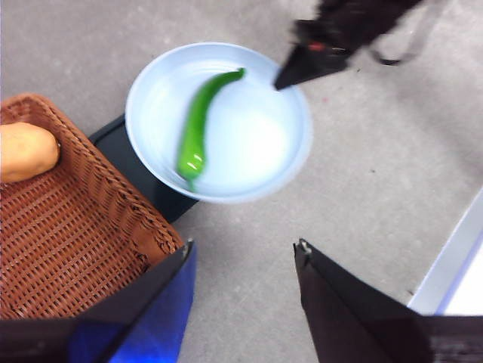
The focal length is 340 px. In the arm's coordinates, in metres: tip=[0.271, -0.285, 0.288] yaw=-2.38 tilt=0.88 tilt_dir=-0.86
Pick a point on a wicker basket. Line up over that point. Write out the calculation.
Wicker basket: pixel (69, 228)
Spot straight below the gripper: (231, 335)
Error right in the picture ~ -0.189 m
Error up in the picture ~ 0.110 m
Picture right, in the arm's axes = (cos(yaw), sin(yaw)) = (cos(-2.38), sin(-2.38)) = (-0.724, -0.690)
Picture up, in the arm's axes = (-sin(yaw), cos(yaw)) = (0.690, -0.724)
Move = error right * picture right + error up * picture up = -0.189 * (-0.724, -0.690) + 0.110 * (0.690, -0.724) = (0.213, 0.051) m
Goal = tip + move = (0.271, -0.285) + (0.213, 0.051) = (0.484, -0.234) m
Length of the move = sqrt(0.213**2 + 0.051**2) = 0.219 m
Already lined up (within 0.02 m)? 0.219 >= 0.02, so no
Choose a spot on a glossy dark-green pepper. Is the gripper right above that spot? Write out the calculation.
Glossy dark-green pepper: pixel (198, 128)
Spot straight below the gripper: (231, 335)
Error right in the picture ~ -0.038 m
Error up in the picture ~ 0.169 m
Picture right, in the arm's axes = (cos(yaw), sin(yaw)) = (cos(-2.38), sin(-2.38)) = (-0.724, -0.690)
Picture up, in the arm's axes = (-sin(yaw), cos(yaw)) = (0.690, -0.724)
Move = error right * picture right + error up * picture up = -0.038 * (-0.724, -0.690) + 0.169 * (0.690, -0.724) = (0.144, -0.096) m
Goal = tip + move = (0.271, -0.285) + (0.144, -0.096) = (0.415, -0.381) m
Length of the move = sqrt(0.144**2 + (-0.096)**2) = 0.173 m
Lined up (within 0.02 m)? 0.173 >= 0.02, so no
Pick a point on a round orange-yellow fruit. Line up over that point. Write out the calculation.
Round orange-yellow fruit: pixel (26, 149)
Spot straight below the gripper: (231, 335)
Error right in the picture ~ -0.231 m
Error up in the picture ~ 0.179 m
Picture right, in the arm's axes = (cos(yaw), sin(yaw)) = (cos(-2.38), sin(-2.38)) = (-0.724, -0.690)
Picture up, in the arm's axes = (-sin(yaw), cos(yaw)) = (0.690, -0.724)
Move = error right * picture right + error up * picture up = -0.231 * (-0.724, -0.690) + 0.179 * (0.690, -0.724) = (0.291, 0.030) m
Goal = tip + move = (0.271, -0.285) + (0.291, 0.030) = (0.562, -0.255) m
Length of the move = sqrt(0.291**2 + 0.030**2) = 0.293 m
Already lined up (within 0.02 m)? 0.293 >= 0.02, so no
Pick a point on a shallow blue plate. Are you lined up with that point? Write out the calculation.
Shallow blue plate: pixel (256, 144)
Spot straight below the gripper: (231, 335)
Error right in the picture ~ 0.019 m
Error up in the picture ~ 0.165 m
Picture right, in the arm's axes = (cos(yaw), sin(yaw)) = (cos(-2.38), sin(-2.38)) = (-0.724, -0.690)
Picture up, in the arm's axes = (-sin(yaw), cos(yaw)) = (0.690, -0.724)
Move = error right * picture right + error up * picture up = 0.019 * (-0.724, -0.690) + 0.165 * (0.690, -0.724) = (0.100, -0.133) m
Goal = tip + move = (0.271, -0.285) + (0.100, -0.133) = (0.371, -0.418) m
Length of the move = sqrt(0.100**2 + (-0.133)**2) = 0.166 m
Lined up (within 0.02 m)? 0.166 >= 0.02, so no
